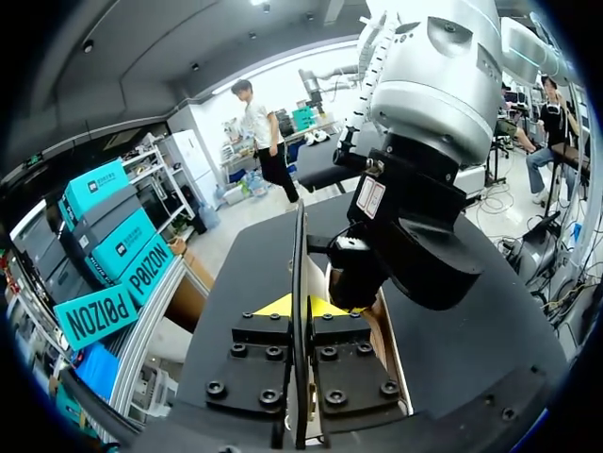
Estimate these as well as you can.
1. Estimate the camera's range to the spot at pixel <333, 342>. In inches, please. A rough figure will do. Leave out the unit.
3
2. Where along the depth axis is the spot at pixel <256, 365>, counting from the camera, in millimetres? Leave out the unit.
61
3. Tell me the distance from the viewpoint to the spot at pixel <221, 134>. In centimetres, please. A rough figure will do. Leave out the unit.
432
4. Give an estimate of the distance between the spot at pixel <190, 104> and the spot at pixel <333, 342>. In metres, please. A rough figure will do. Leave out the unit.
5.06
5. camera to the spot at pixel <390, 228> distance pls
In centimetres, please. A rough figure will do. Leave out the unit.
11
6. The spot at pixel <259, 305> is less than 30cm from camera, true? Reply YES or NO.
NO
